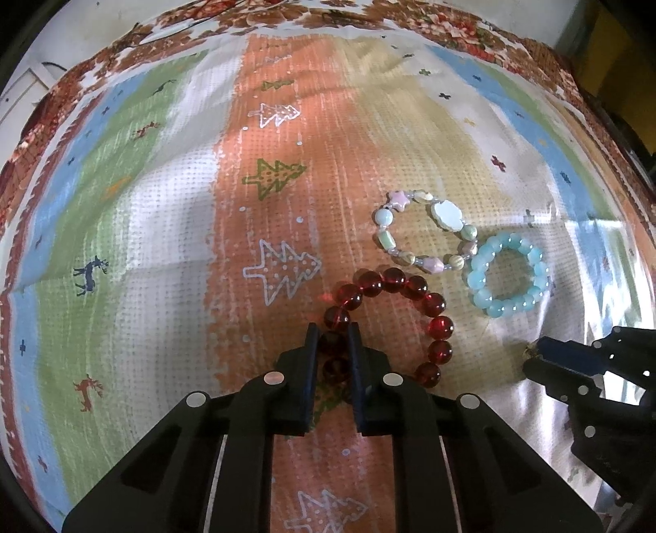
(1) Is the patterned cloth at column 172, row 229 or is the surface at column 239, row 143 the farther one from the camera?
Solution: The surface at column 239, row 143
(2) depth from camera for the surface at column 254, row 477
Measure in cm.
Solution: Around 4.0 cm
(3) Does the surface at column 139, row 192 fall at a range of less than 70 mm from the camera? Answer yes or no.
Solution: No
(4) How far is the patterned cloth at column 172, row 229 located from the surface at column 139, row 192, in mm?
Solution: Around 52 mm
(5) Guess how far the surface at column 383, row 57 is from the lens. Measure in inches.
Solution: Around 9.7 in
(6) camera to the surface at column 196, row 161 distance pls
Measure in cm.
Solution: Around 15.2 cm
